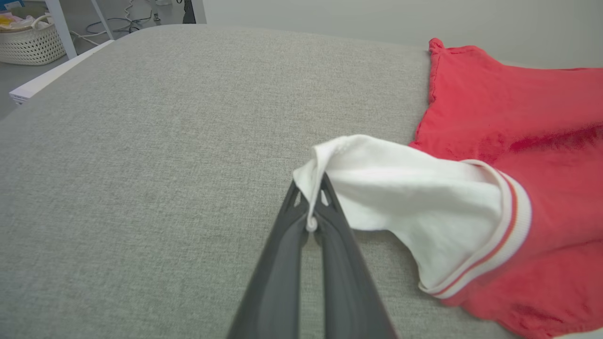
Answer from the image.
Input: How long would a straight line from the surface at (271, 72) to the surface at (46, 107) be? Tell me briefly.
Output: Around 22.6 cm, point to point.
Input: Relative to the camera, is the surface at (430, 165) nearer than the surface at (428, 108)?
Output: Yep.
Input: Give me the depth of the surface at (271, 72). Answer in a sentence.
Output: I'd say 25.8 cm.
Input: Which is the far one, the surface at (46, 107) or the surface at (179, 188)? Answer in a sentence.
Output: The surface at (46, 107) is further away.
